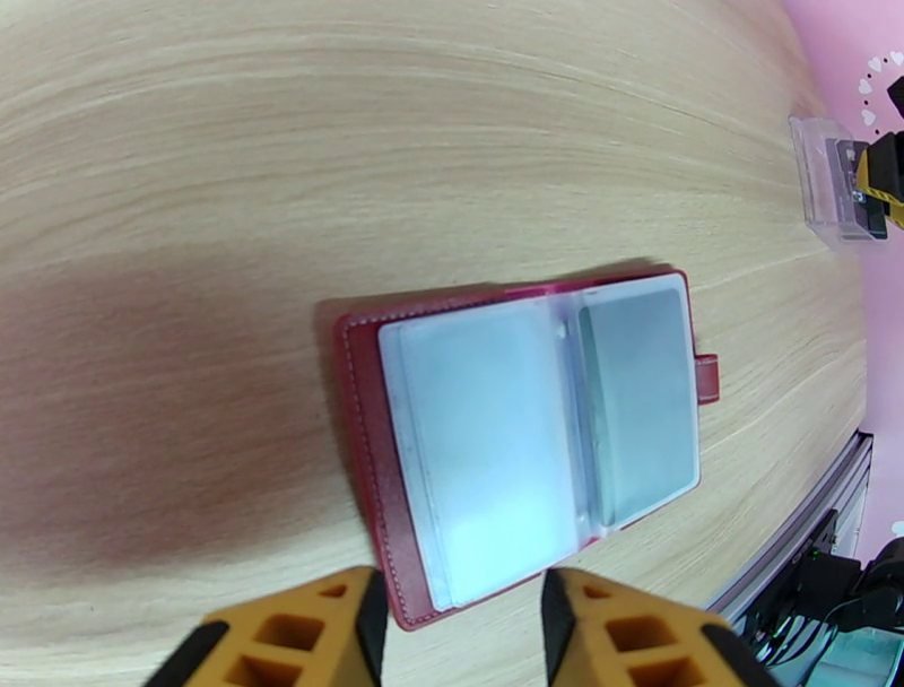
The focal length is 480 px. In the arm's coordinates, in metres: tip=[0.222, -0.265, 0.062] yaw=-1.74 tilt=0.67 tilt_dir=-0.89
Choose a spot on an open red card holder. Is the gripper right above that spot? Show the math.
Open red card holder: pixel (486, 453)
Spot straight below the gripper: (384, 519)
Offset right in the image ≈ 0.032 m
Offset up in the image ≈ 0.018 m
Image right, in the arm's axes = (cos(yaw), sin(yaw)) = (cos(-1.74), sin(-1.74)) = (-0.168, -0.986)
Image up, in the arm's axes = (-sin(yaw), cos(yaw)) = (0.986, -0.168)
Move = offset right × image right + offset up × image up = 0.032 × (-0.168, -0.986) + 0.018 × (0.986, -0.168) = (0.012, -0.035) m
Target = tip + move = (0.222, -0.265) + (0.012, -0.035) = (0.234, -0.300) m
Length of the move = √(0.012² + (-0.035)²) = 0.037 m
Lined up (within 0.02 m)? 0.037 ≥ 0.02, so no
